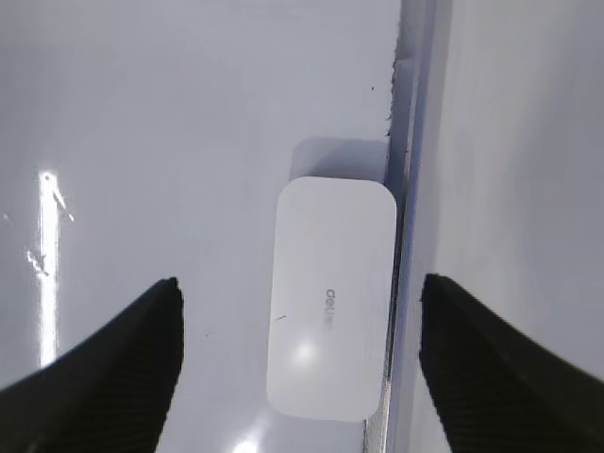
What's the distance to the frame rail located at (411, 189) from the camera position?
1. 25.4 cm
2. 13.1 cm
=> 1
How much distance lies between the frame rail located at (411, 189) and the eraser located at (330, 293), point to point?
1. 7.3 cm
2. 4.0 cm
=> 1
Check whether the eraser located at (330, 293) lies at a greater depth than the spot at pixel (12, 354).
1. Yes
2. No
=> 2
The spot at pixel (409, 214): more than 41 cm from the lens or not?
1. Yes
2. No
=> 2
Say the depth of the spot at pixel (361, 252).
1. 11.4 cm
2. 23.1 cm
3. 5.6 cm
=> 2
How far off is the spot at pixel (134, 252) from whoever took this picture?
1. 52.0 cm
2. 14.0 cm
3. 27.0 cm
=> 3
